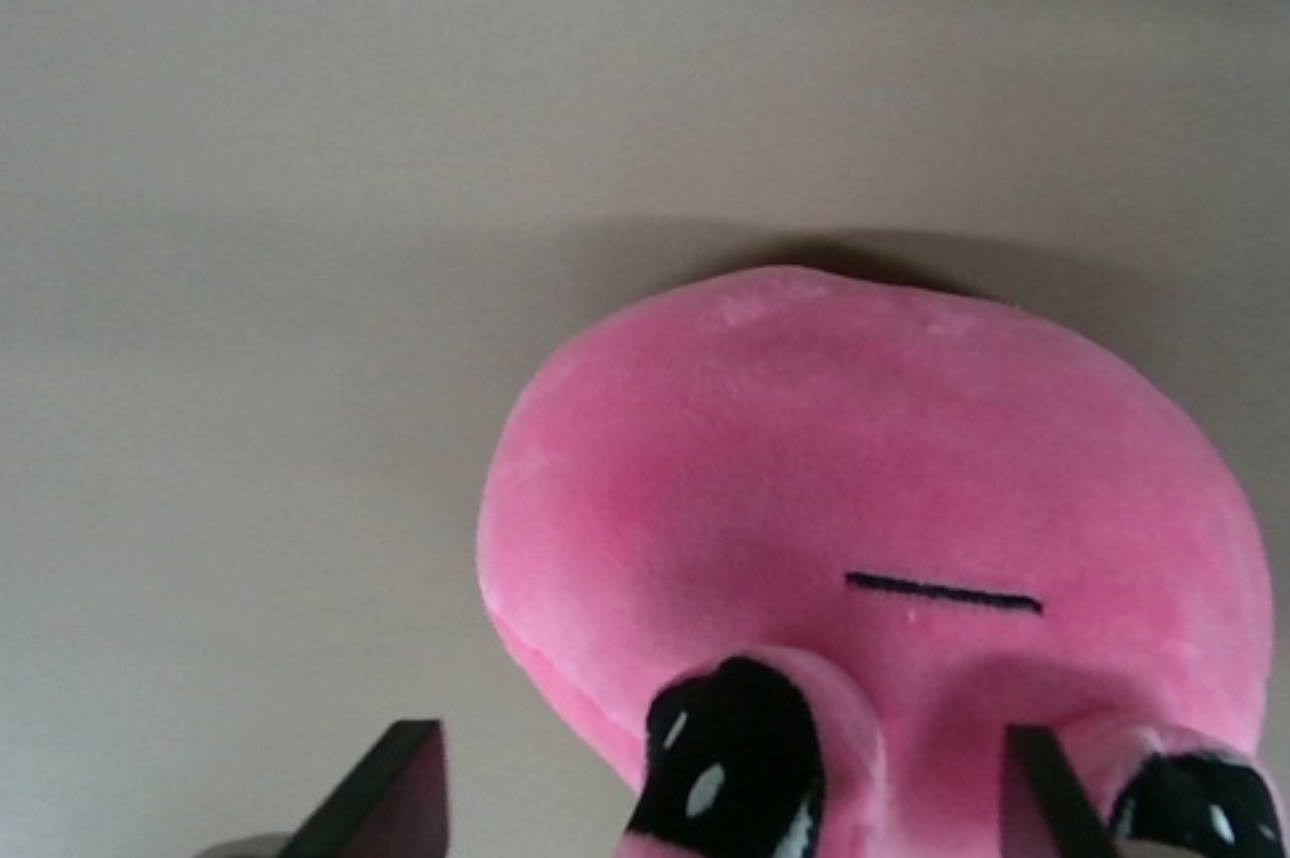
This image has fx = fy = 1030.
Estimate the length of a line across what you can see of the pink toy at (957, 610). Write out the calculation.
Physical size ~ 15.9 cm
Endpoints: (548, 701), (1259, 544)
Apparent size = sqrt((1259 - 548)**2 + (701 - 544)**2) = 728 px
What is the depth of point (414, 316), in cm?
30.4
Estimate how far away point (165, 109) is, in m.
0.277
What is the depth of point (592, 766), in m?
0.392
